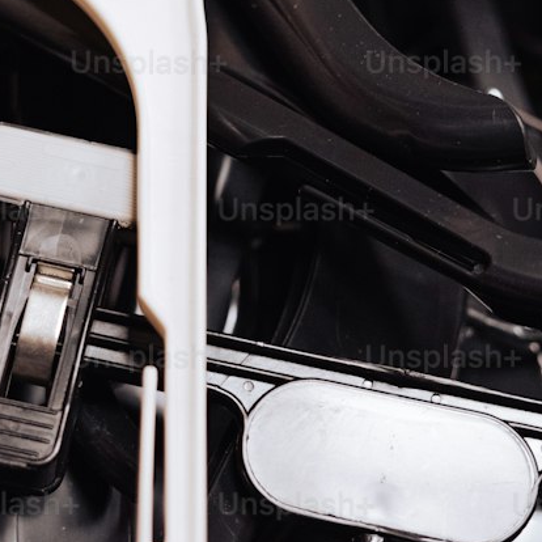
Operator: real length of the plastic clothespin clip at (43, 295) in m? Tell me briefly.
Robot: End to end, the plastic clothespin clip at (43, 295) spans about 0.075 m.
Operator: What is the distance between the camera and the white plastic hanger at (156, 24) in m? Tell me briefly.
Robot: The depth of the white plastic hanger at (156, 24) is 0.414 m.
